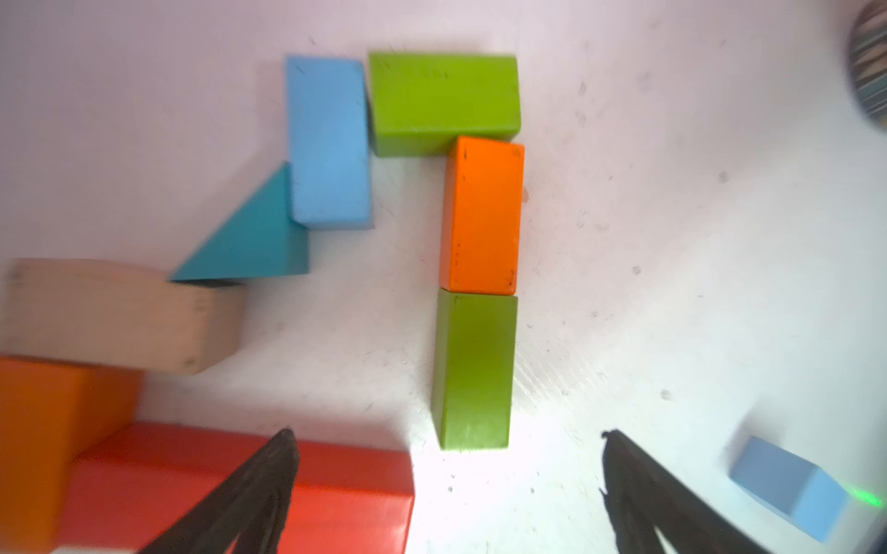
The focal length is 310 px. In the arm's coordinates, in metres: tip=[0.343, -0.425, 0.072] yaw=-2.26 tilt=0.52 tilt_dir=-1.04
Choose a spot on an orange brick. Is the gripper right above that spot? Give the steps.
Orange brick: at (485, 166)
Where the gripper would land: (422, 384)
Error right in the image ~ 0.022 m
Error up in the image ~ 0.091 m
Image right, in the arm's axes = (cos(yaw), sin(yaw)) = (cos(-2.26), sin(-2.26)) = (-0.636, -0.772)
Image up, in the arm's axes = (-sin(yaw), cos(yaw)) = (0.772, -0.636)
Move = error right * image right + error up * image up = 0.022 * (-0.636, -0.772) + 0.091 * (0.772, -0.636) = (0.056, -0.075) m
Target = tip + move = (0.343, -0.425) + (0.056, -0.075) = (0.399, -0.500) m
Length of the move = sqrt(0.056**2 + (-0.075)**2) = 0.094 m
Lined up (within 0.02 m)? 0.094 >= 0.02, so no
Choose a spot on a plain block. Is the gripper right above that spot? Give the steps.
Plain block: at (325, 81)
Where the gripper would land: (422, 384)
Error right in the image ~ -0.039 m
Error up in the image ~ 0.117 m
Image right, in the arm's axes = (cos(yaw), sin(yaw)) = (cos(-2.26), sin(-2.26)) = (-0.636, -0.772)
Image up, in the arm's axes = (-sin(yaw), cos(yaw)) = (0.772, -0.636)
Move = error right * image right + error up * image up = -0.039 * (-0.636, -0.772) + 0.117 * (0.772, -0.636) = (0.115, -0.044) m
Target = tip + move = (0.343, -0.425) + (0.115, -0.044) = (0.458, -0.469) m
Length of the move = sqrt(0.115**2 + (-0.044)**2) = 0.123 m
Lined up (within 0.02 m)? 0.123 >= 0.02, so no
